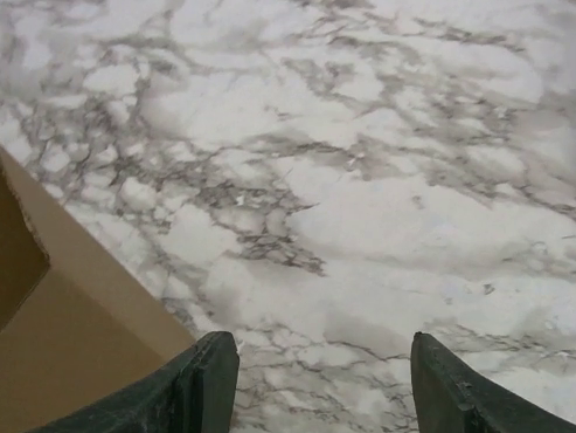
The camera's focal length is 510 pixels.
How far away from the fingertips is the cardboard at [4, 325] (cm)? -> Approx. 8.6 cm
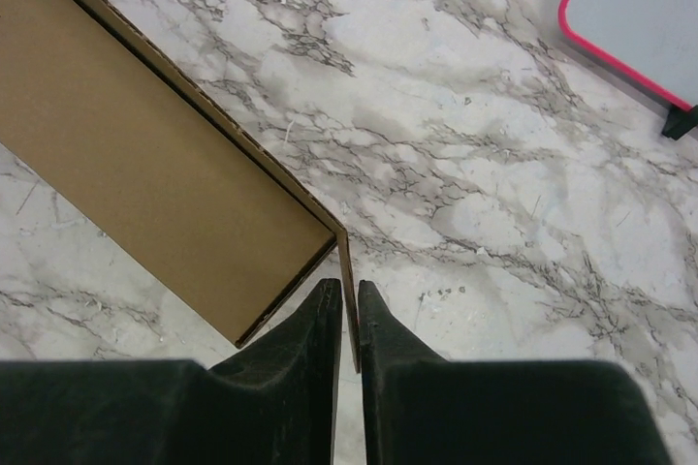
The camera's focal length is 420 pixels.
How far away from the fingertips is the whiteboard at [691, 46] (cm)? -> Approx. 37.3 cm
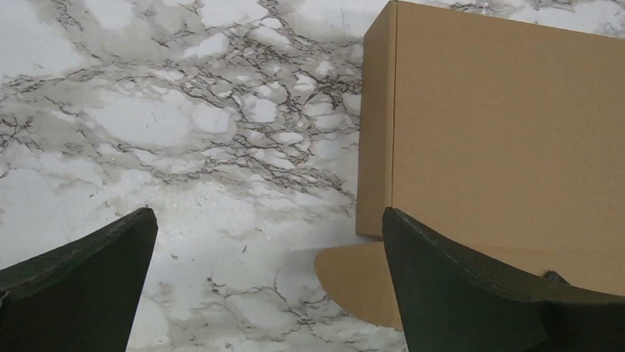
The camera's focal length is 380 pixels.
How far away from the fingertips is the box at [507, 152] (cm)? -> Approx. 22.7 cm
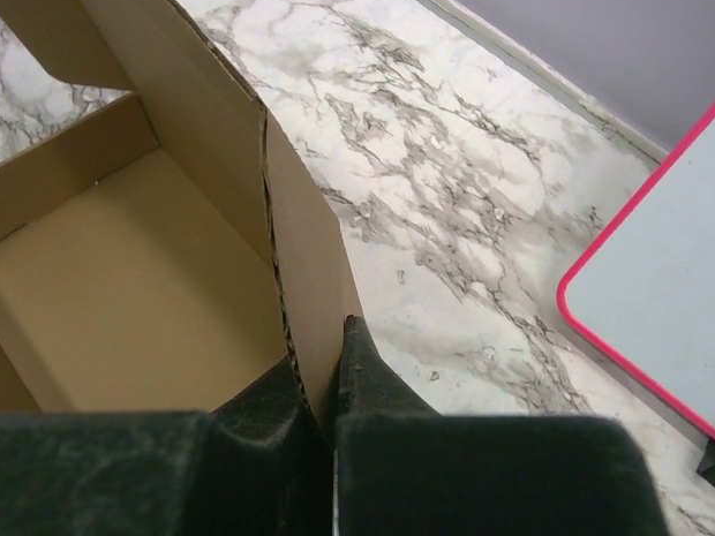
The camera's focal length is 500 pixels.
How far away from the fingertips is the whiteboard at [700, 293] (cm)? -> Approx. 27.3 cm
